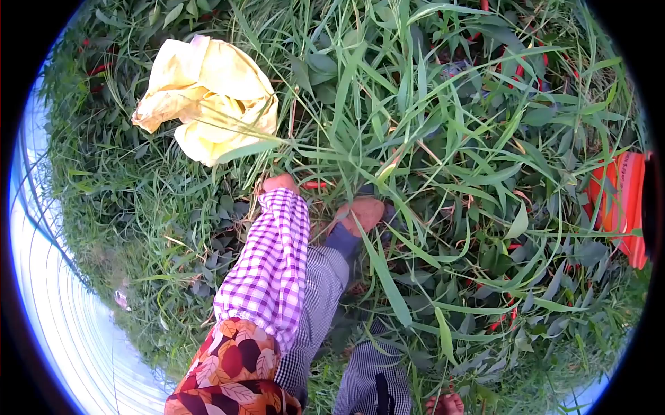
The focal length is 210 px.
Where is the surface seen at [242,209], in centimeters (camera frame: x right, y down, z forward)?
(-28.0, 0.4, 60.0)

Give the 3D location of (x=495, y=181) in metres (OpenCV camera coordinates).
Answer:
(0.209, -0.034, 0.217)

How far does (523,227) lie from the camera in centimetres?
21.6

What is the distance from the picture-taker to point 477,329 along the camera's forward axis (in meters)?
0.400

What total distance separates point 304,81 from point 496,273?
453 millimetres

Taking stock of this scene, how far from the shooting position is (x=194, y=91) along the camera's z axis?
30.9cm

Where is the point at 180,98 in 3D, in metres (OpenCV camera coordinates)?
(-0.304, -0.215, 0.293)

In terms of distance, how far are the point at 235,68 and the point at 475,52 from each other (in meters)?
0.555

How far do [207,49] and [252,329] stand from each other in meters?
0.414

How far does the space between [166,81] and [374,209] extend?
0.509 meters

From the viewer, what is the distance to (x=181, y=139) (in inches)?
14.94

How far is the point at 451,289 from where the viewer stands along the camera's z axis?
31.1cm

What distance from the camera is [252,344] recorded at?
151 millimetres

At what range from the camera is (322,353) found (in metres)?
0.574

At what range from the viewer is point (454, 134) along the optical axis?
0.251 metres

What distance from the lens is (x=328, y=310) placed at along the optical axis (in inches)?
17.10

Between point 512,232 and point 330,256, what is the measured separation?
1.178ft
